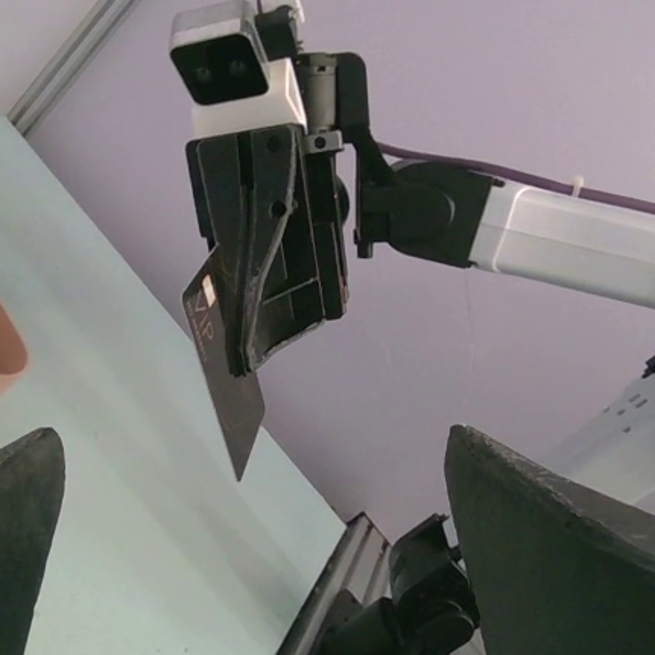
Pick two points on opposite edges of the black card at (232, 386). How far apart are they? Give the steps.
True size ≈ 8.1 cm
Edges: (199, 271), (251, 450)
Size in the image = sqrt((251 - 199)^2 + (450 - 271)^2) = 186 px
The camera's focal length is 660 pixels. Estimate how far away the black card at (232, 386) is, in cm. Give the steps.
Depth = focal length * true size / size in the image = 660 * 8.1 / 186 = 28.7 cm
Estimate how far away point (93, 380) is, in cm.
57.8
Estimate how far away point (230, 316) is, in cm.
28.4
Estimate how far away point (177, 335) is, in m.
0.80
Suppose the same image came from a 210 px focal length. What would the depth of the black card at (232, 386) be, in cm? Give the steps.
Depth = focal length * true size / size in the image = 210 * 8.1 / 186 = 9.1 cm
